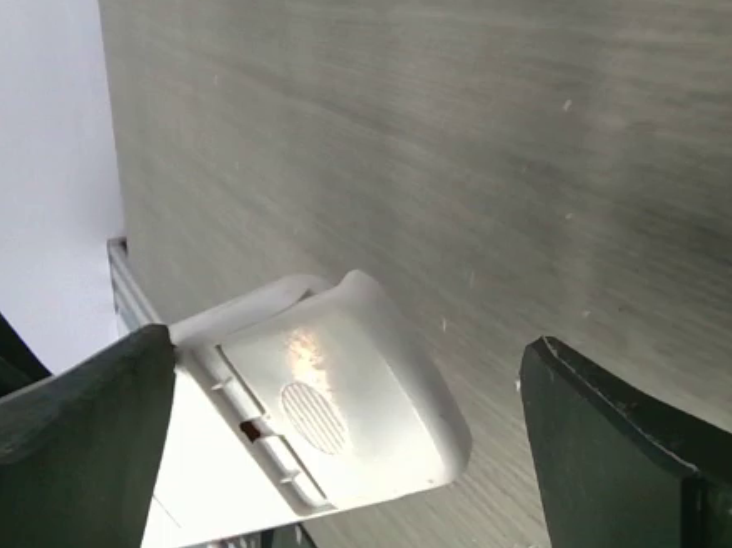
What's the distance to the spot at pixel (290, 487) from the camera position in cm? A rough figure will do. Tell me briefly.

Around 16 centimetres.

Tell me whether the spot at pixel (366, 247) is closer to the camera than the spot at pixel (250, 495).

no

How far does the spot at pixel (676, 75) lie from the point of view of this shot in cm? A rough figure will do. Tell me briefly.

Depth: 14 centimetres.

